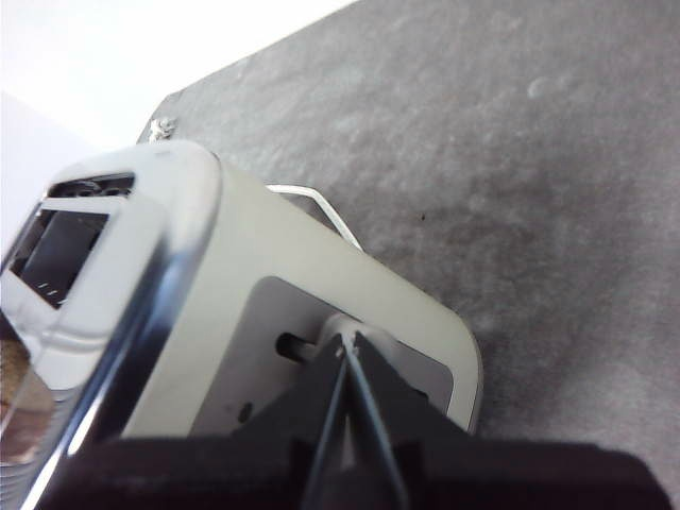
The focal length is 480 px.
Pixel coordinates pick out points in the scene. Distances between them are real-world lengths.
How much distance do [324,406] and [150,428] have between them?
2.32 inches

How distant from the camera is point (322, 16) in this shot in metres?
0.595

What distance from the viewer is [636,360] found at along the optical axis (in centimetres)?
20.4

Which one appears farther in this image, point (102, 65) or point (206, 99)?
point (102, 65)

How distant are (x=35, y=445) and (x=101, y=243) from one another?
6.3 centimetres

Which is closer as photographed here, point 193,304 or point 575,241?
point 193,304

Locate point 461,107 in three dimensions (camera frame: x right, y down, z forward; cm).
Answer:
(8.3, -10.7, 35.1)

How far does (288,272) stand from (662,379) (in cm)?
16.0

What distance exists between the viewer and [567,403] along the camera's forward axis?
215mm

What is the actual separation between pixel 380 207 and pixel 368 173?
0.045 meters

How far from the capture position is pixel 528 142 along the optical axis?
0.967ft

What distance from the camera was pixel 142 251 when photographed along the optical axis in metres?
0.134

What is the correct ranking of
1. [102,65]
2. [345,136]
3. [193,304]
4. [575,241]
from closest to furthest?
[193,304] < [575,241] < [345,136] < [102,65]

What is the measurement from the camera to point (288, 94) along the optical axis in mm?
570

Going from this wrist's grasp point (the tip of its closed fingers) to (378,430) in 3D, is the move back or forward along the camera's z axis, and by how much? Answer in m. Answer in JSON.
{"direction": "back", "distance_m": 0.038}

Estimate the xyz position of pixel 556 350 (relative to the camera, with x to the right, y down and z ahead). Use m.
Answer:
(0.099, 0.046, 0.229)

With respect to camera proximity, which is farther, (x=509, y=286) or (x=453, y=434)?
(x=509, y=286)

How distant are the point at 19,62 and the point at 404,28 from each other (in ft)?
2.825

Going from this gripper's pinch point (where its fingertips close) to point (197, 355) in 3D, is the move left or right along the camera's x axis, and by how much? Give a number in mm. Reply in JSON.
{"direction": "left", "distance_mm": 42}

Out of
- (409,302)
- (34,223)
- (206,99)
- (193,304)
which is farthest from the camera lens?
(206,99)

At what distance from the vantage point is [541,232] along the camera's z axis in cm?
26.2

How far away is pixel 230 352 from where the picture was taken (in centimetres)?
13.5

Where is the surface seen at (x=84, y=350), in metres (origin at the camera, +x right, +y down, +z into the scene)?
(-0.071, 0.026, 0.129)

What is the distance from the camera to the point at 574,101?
285 mm

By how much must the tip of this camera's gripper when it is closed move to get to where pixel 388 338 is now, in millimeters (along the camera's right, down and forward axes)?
(13, 0, 44)

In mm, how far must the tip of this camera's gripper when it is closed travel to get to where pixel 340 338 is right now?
8

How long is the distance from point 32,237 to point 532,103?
1.013 feet
